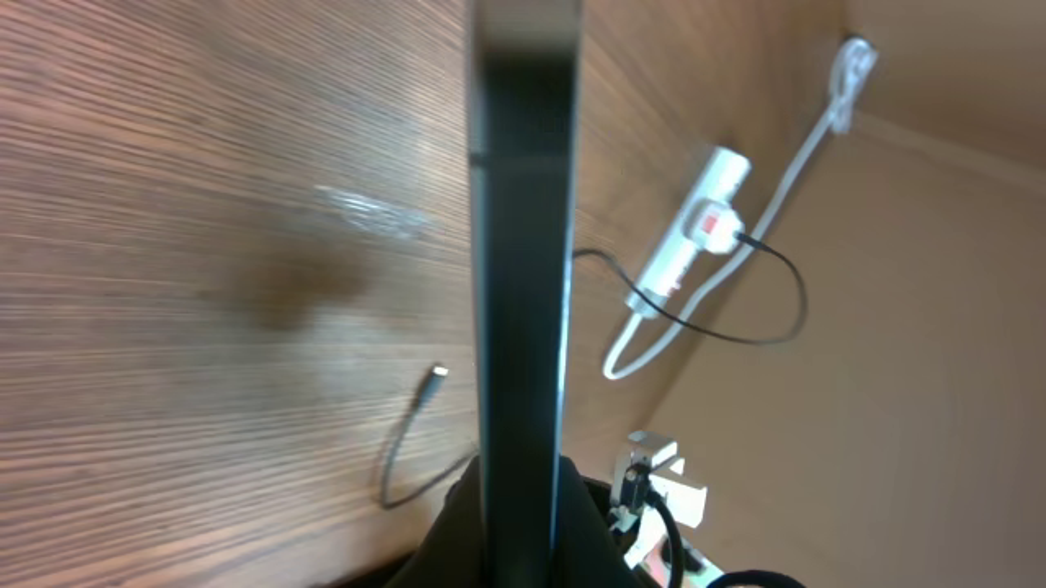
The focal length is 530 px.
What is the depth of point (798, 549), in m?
0.867
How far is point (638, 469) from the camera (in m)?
0.310
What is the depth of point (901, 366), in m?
0.806
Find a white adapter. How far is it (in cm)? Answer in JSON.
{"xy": [703, 214], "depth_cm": 56.4}
